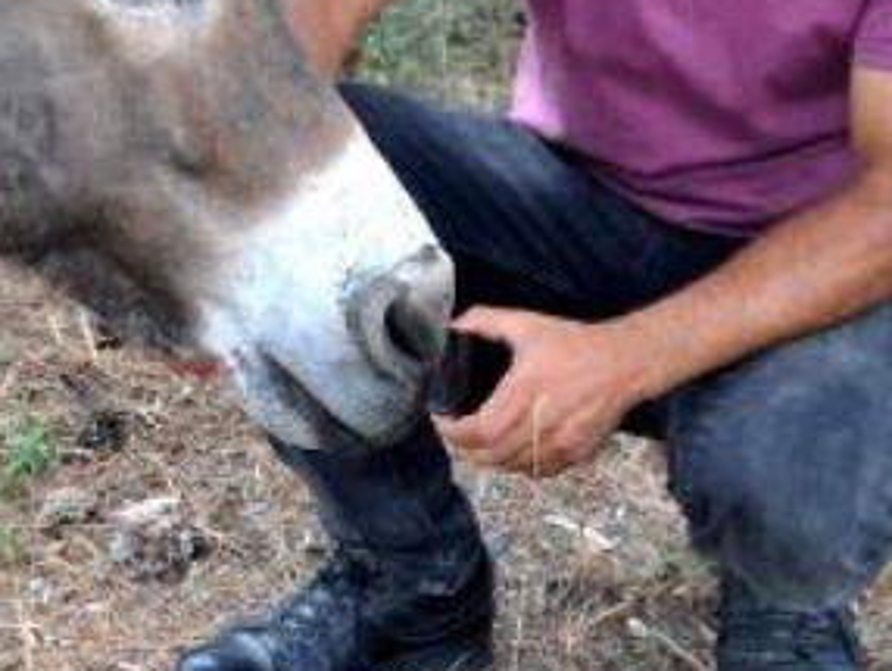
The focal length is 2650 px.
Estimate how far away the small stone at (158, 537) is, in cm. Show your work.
Edge pixels: (109, 542), (209, 542)
Physical size ≈ 15.6 cm
Size in pixels = 209 - 109 = 100 px
Distance from the camera = focal length · physical size / size in pixels = 2650 · 15.6 / 100 = 413.4 cm
